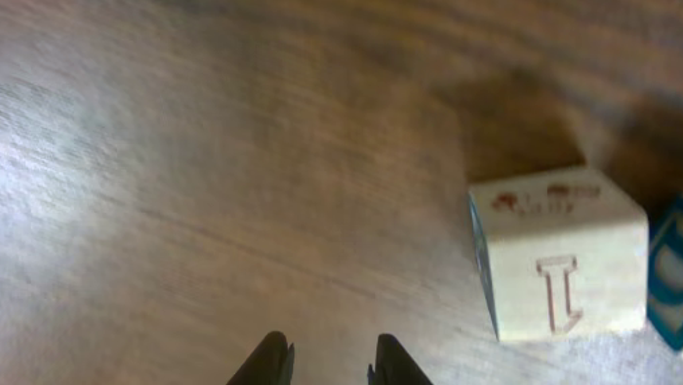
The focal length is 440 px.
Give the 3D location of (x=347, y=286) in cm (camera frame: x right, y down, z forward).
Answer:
(0.2, 2.9, 13.6)

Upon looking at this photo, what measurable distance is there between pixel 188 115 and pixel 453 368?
0.376 feet

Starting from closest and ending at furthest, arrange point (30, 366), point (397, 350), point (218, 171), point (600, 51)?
point (397, 350) → point (600, 51) → point (218, 171) → point (30, 366)

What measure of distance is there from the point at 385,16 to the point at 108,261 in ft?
0.387

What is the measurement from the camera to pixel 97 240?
0.466 ft

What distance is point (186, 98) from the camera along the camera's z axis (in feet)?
0.392

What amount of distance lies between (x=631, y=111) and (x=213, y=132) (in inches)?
4.22

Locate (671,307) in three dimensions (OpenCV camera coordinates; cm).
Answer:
(7.6, 2.6, 10.1)

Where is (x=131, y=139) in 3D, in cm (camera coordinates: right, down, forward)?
(-6.2, -1.6, 12.6)

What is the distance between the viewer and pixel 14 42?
0.391ft

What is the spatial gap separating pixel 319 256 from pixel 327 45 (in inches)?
2.41

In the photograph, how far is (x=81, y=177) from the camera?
13.4 centimetres

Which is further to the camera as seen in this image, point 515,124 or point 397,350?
point 515,124

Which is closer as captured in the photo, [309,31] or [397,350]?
[397,350]

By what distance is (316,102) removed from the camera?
4.54 inches

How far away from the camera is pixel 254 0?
4.23 inches

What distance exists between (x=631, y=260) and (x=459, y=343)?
0.065m

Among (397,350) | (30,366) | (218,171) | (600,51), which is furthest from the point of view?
(30,366)

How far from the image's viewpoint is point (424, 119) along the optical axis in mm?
114

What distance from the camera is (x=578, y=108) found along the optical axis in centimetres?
10.8

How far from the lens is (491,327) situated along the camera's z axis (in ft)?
0.445

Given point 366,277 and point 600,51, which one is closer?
point 600,51

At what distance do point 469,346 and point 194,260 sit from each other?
93mm
